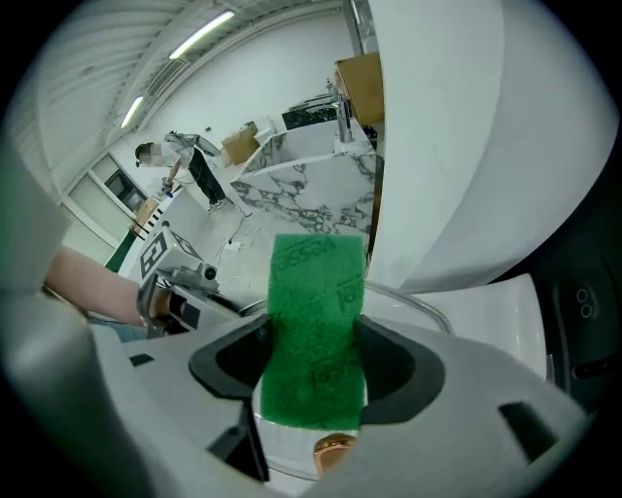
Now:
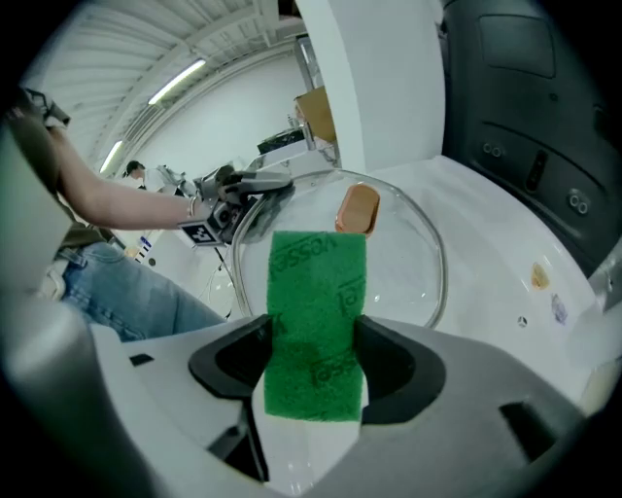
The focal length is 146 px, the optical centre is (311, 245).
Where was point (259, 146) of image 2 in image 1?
[285, 115]
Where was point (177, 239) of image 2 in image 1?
[192, 201]
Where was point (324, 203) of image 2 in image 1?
hidden
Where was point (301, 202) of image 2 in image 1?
hidden
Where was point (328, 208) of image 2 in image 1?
hidden
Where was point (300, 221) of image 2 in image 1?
hidden
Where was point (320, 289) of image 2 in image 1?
moved
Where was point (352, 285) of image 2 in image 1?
moved
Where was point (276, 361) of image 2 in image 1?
on the gripper
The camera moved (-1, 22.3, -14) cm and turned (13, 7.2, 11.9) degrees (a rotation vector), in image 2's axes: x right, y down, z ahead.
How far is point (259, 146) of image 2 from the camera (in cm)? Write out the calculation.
In image 1: (285, 115)
Lens distortion: too large to triangulate
Depth by eye ≈ 115.7 cm
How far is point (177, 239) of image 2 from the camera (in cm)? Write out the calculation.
In image 1: (192, 201)
Lens distortion: too large to triangulate
Depth by eye ≈ 167.3 cm
